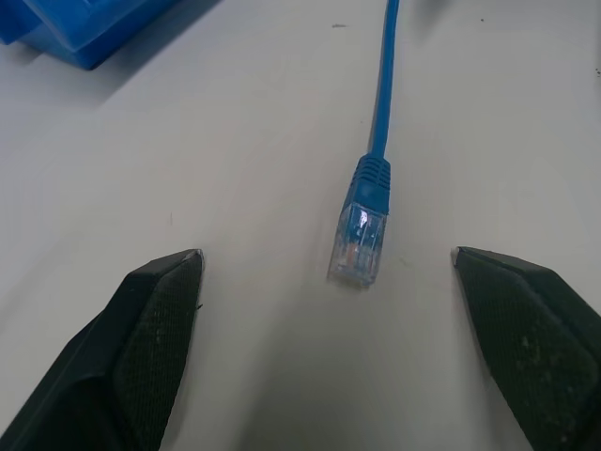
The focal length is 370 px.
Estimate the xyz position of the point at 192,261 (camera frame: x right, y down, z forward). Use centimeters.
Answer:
(-2.6, 0.8, 8.9)

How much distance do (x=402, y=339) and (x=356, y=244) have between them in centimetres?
2.6

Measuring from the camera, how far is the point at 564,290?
67 mm

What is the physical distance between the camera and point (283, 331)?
93 mm

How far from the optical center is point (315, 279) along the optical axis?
0.328 feet

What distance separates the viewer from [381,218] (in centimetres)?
9.7

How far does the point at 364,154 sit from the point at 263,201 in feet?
0.11

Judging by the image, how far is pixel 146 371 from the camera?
6.6cm

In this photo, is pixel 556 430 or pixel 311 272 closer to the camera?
pixel 556 430

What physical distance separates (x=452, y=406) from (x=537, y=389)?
2.2 centimetres

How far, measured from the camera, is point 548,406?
6.4 cm

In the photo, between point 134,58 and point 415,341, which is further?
point 134,58

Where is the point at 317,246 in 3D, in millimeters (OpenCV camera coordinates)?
(5, 5, 105)

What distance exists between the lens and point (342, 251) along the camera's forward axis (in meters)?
0.10

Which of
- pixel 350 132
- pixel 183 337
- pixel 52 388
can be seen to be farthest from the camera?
pixel 350 132

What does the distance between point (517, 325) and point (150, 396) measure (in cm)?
7.1

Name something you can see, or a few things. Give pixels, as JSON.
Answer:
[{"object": "clear plug", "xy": [356, 246]}]

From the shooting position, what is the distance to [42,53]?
164 millimetres
